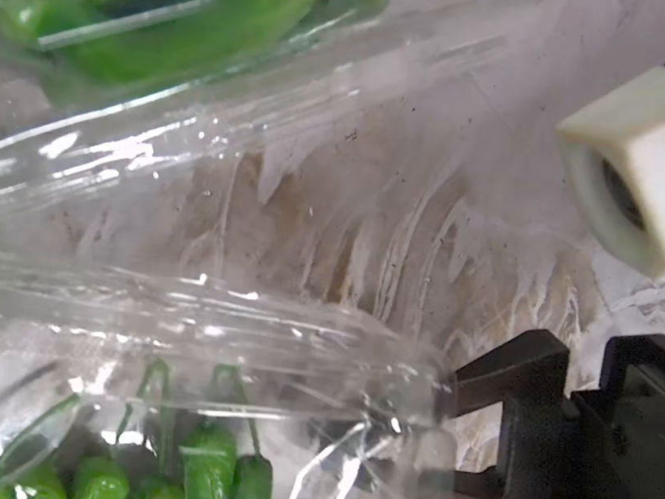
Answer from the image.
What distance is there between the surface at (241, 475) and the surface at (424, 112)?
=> 140 millimetres.
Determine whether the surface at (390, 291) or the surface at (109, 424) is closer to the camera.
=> The surface at (109, 424).
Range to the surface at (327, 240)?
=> 201 millimetres.
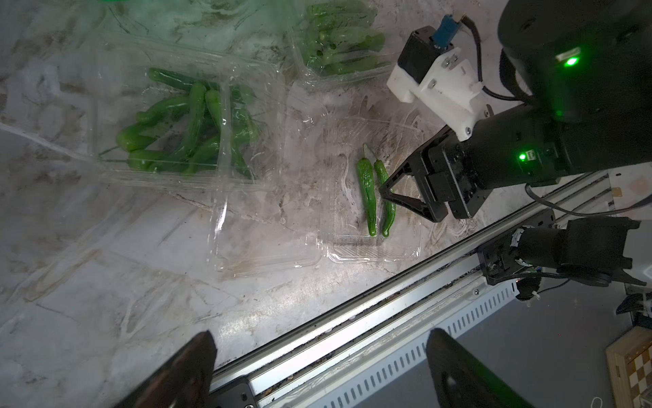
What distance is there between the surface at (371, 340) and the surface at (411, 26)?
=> 471 millimetres.
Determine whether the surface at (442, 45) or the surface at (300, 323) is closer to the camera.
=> The surface at (442, 45).
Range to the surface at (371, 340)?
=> 346 millimetres.
